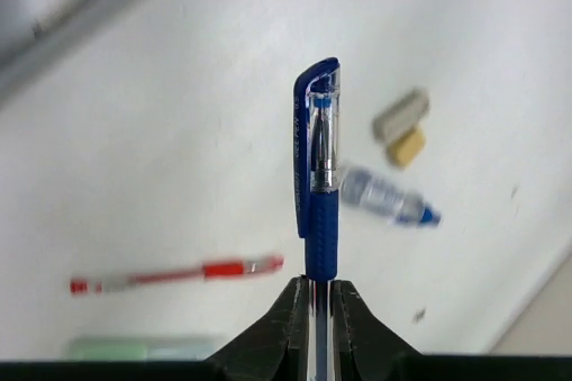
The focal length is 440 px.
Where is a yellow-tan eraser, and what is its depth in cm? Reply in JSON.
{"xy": [405, 150], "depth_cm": 37.9}
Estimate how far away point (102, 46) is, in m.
0.222
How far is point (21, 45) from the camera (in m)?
0.202
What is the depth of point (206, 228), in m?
0.302
